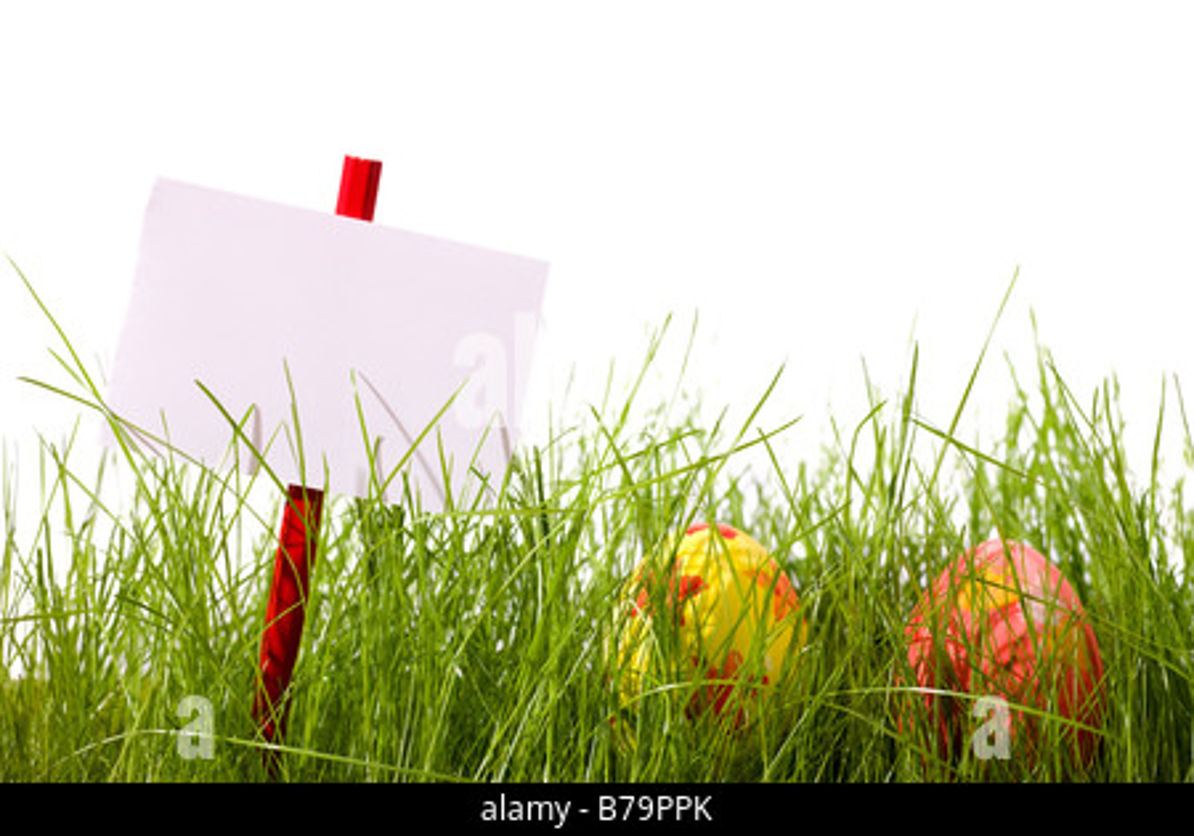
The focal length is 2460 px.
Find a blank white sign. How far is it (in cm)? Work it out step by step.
Location: (322, 346)
Opposite edges: (131, 309), (524, 378)
Apparent size = √((524 − 131)² + (378 − 309)²) = 399 px
Actual size ≈ 8.7 cm
Depth = focal length × actual size / apparent size = 2460 × 8.7 / 399 = 53.6 cm
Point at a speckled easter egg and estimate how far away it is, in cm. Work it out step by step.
Location: (1006, 654)
Opposite edges: (959, 558), (1083, 763)
Apparent size = √((1083 − 959)² + (763 − 558)²) = 240 px
Actual size ≈ 5.5 cm
Depth = focal length × actual size / apparent size = 2460 × 5.5 / 240 = 56.4 cm
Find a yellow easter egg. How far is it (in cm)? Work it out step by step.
Location: (709, 627)
Opposite edges: (624, 723), (760, 545)
Apparent size = √((760 − 624)² + (723 − 545)²) = 224 px
Actual size ≈ 5.2 cm
Depth = focal length × actual size / apparent size = 2460 × 5.2 / 224 = 57.1 cm
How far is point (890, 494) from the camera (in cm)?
57.4
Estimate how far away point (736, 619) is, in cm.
58.0
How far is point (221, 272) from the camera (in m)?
0.533
